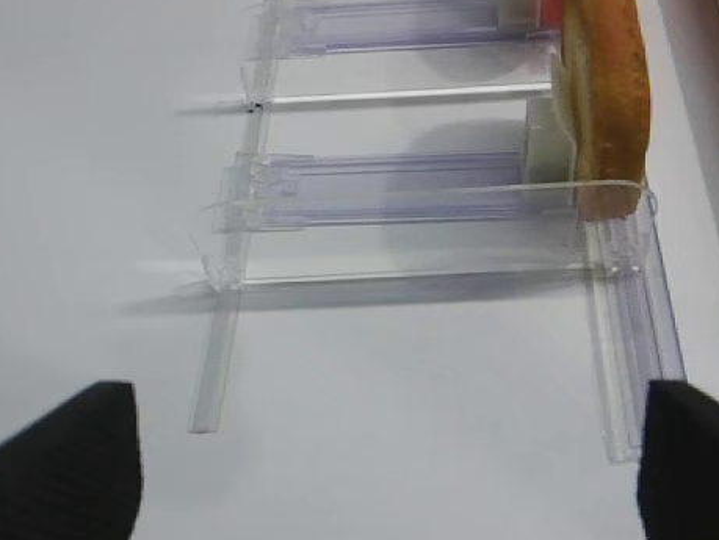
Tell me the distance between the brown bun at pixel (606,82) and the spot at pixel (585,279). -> Close to 0.091 m.
